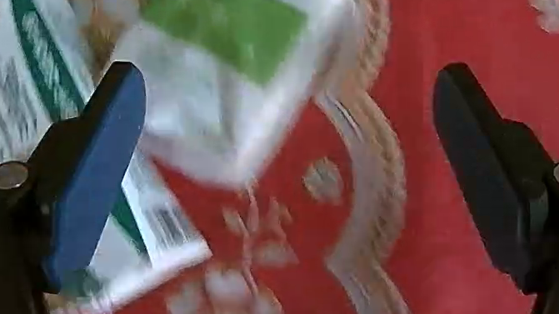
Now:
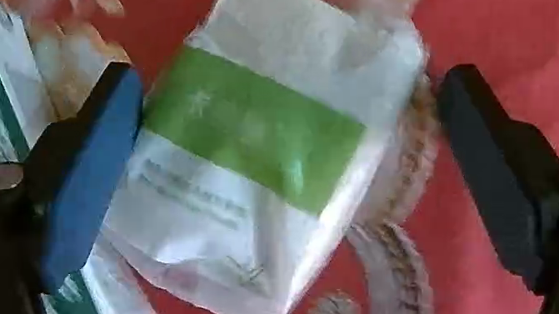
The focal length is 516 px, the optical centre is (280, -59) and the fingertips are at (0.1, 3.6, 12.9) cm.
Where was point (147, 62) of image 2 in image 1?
out of view
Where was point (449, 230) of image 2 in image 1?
[410, 92]
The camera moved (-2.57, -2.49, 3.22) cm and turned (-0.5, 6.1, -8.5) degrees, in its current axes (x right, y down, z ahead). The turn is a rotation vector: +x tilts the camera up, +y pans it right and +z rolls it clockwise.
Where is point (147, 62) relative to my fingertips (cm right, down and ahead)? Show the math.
Same point in image 1: out of view, so can't triangulate
Depth ≈ 13.8 cm
Right of the camera ≈ -3.7 cm
Down from the camera ≈ 3.4 cm
Offset = (right, down, depth) - fingertips = (-3.7, 3.4, 13.8) - (0.1, 3.6, 12.9) = (-3.8, -0.2, 0.9) cm
If I closed now, would that point be between the fingertips? maybe
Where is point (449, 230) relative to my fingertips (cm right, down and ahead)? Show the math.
Same point in image 1: (410, 92)
Lens distortion: too large to triangulate
Depth ≈ 10.5 cm
Right of the camera ≈ 4.1 cm
Down from the camera ≈ 6.9 cm
Offset = (right, down, depth) - fingertips = (4.1, 6.9, 10.5) - (0.1, 3.6, 12.9) = (4.0, 3.3, -2.4) cm
If I closed now, would that point be between the fingertips? no
